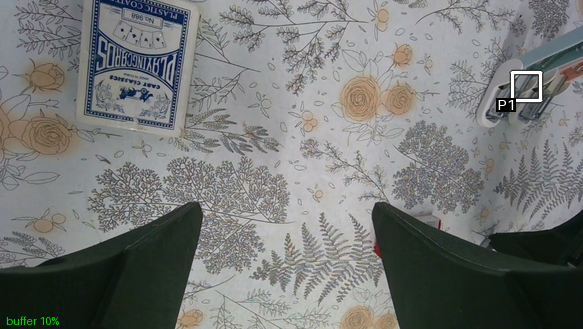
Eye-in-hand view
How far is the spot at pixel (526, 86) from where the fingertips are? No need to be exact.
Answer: 29 centimetres
